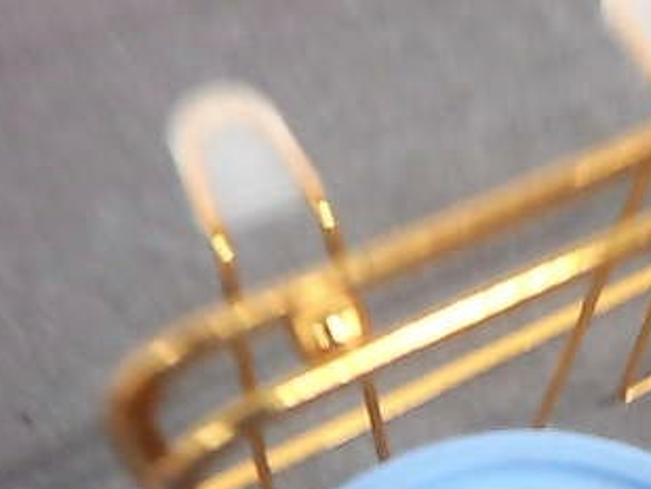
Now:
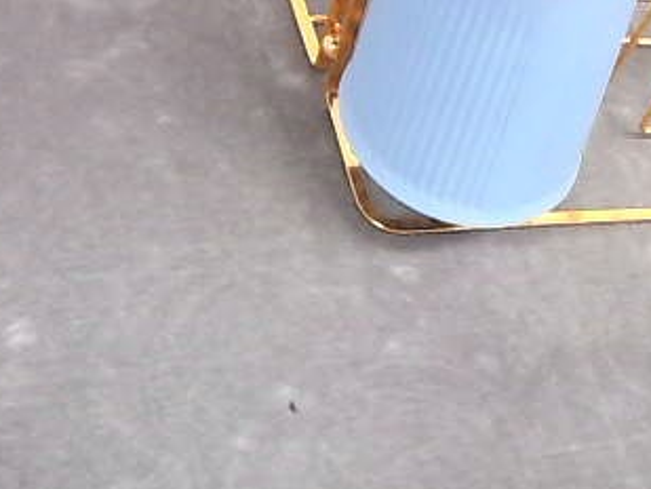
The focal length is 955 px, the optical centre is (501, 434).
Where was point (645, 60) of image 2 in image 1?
out of view
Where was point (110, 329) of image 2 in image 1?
out of view
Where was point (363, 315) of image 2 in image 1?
out of view
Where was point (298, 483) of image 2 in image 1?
out of view
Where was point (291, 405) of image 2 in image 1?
out of view
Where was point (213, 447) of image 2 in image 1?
out of view
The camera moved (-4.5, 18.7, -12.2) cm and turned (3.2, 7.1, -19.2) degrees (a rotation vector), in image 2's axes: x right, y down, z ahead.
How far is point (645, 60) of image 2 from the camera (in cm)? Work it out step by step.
In image 1: out of view, so can't triangulate
Depth by eye ~ 43.9 cm
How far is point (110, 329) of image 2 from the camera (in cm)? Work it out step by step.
In image 1: out of view, so can't triangulate
Depth by eye ~ 29.2 cm
